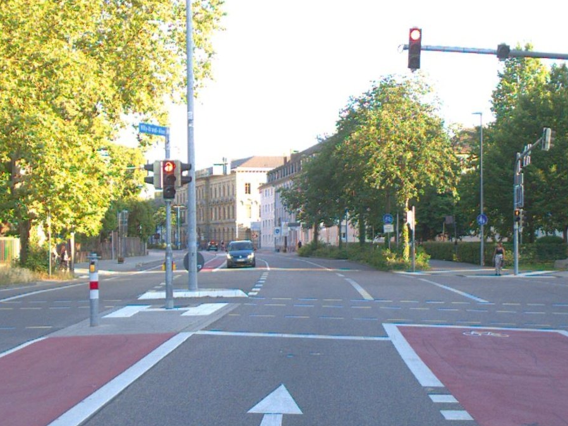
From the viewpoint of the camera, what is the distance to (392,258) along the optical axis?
5772cm

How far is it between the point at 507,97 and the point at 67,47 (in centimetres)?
3364

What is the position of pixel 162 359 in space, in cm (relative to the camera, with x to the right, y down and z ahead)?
(-155, 178, 1301)

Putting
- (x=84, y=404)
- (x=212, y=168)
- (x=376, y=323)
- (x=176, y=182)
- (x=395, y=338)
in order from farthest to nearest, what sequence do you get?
(x=212, y=168)
(x=176, y=182)
(x=376, y=323)
(x=395, y=338)
(x=84, y=404)

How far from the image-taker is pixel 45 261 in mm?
50044

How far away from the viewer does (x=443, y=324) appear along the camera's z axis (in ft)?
63.8

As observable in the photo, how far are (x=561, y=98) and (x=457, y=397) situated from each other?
5083cm

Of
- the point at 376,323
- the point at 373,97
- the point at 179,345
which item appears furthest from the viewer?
the point at 373,97

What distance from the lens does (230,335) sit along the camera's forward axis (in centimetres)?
1633

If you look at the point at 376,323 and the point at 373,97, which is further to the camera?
the point at 373,97

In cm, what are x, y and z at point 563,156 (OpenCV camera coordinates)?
(1552, -301, 5623)

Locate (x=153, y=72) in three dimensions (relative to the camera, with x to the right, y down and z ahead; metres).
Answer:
(-6.50, -6.71, 51.62)

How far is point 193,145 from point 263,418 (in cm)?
2058

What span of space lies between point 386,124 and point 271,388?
44753 millimetres

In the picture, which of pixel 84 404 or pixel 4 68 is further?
pixel 4 68

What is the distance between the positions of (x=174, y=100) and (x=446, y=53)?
3465cm

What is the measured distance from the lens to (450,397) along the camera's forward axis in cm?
1020

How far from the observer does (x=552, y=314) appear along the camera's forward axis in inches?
939

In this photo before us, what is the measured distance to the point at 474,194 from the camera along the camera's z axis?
6517 centimetres

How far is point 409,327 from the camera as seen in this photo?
18744 millimetres

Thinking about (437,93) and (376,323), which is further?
(437,93)

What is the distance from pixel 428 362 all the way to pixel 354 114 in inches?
1998

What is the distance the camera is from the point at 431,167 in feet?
179
